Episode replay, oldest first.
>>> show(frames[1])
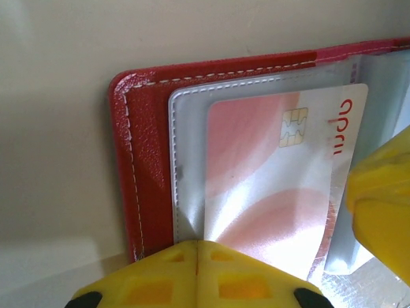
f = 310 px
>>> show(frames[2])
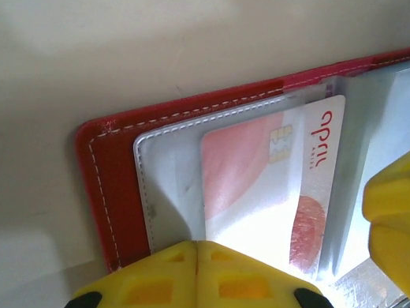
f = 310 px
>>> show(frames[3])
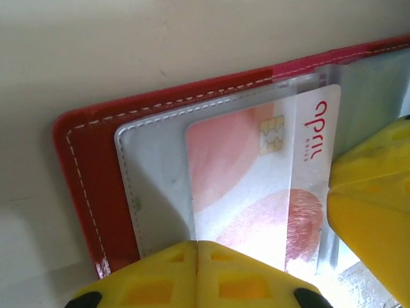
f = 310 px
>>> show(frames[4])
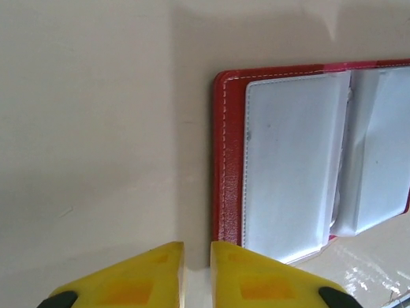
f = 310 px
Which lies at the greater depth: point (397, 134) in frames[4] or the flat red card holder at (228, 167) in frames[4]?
point (397, 134) in frames[4]

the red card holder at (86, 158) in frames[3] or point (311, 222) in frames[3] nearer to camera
the red card holder at (86, 158) in frames[3]

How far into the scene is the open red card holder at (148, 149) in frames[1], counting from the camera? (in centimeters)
7.4 cm

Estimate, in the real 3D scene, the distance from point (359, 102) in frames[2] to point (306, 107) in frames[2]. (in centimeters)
2.4 cm

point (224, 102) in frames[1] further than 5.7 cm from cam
yes

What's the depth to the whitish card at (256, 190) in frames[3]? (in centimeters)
10.2 cm

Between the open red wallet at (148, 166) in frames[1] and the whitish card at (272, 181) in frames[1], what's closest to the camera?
the open red wallet

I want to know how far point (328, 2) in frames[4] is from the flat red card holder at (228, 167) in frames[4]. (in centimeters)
8.6 cm

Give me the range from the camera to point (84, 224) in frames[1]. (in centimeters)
7.8 cm

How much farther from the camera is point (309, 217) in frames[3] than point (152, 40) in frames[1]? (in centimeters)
5.4 cm

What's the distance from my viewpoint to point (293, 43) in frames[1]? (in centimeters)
9.0 cm

